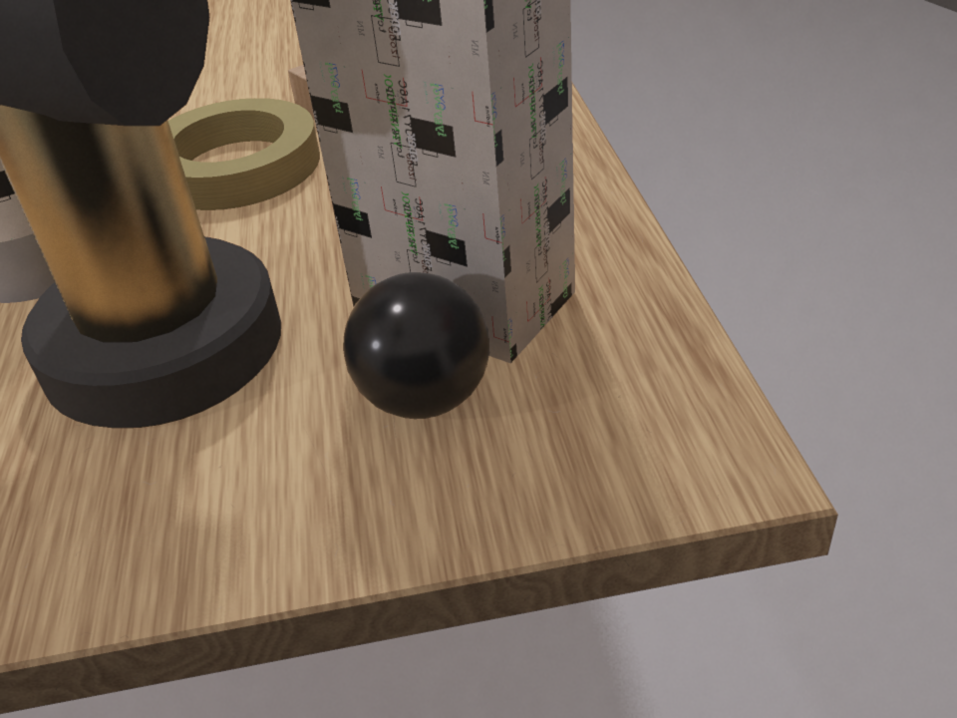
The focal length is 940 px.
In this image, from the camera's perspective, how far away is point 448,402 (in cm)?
41.1

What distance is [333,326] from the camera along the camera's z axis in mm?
499

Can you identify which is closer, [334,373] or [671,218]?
[334,373]

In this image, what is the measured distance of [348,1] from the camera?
1.264 ft

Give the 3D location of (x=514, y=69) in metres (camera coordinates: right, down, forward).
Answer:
(0.015, -0.118, 0.383)

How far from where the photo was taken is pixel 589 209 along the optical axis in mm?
569

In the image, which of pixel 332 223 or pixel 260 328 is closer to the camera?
pixel 260 328

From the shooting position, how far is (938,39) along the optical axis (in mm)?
2640

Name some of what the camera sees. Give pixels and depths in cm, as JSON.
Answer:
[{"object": "ball", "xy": [416, 345], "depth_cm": 39.4}]

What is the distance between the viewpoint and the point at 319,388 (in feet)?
1.513

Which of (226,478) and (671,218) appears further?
(671,218)

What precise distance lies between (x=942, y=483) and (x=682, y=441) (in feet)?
3.864

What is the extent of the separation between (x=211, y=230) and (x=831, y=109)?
2.145 m

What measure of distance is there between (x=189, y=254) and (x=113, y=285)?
38mm

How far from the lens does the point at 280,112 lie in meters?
0.655

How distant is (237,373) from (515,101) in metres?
0.186

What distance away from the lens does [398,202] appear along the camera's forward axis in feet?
1.442

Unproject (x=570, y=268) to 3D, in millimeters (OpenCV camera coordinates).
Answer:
(48, -47, 490)
